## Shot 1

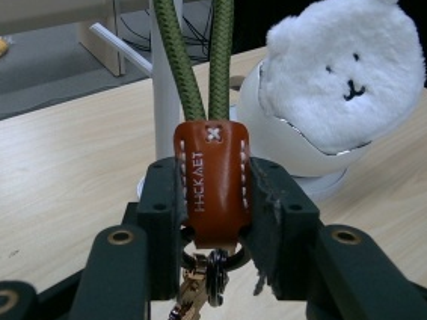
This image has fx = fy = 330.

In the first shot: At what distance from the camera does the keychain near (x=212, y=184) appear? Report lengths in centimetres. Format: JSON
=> {"answer_cm": 8.7}
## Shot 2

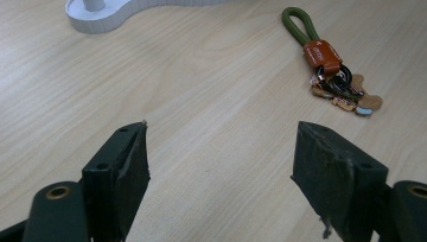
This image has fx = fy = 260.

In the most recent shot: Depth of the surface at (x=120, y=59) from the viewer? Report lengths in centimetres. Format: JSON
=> {"answer_cm": 23.1}
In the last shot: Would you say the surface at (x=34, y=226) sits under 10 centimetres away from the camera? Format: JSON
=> {"answer": true}
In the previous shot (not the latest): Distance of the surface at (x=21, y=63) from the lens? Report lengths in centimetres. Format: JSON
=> {"answer_cm": 181.1}
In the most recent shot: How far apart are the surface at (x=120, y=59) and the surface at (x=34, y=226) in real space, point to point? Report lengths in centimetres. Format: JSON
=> {"answer_cm": 19.9}
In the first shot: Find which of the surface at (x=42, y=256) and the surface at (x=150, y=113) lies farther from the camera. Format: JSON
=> {"answer": "surface at (x=150, y=113)"}
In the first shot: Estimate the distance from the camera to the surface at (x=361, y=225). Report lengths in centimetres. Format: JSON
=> {"answer_cm": 32.4}
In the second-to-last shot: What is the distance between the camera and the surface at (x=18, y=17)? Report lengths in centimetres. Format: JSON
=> {"answer_cm": 134.7}
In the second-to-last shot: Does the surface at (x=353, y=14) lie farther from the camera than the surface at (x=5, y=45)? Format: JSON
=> {"answer": false}
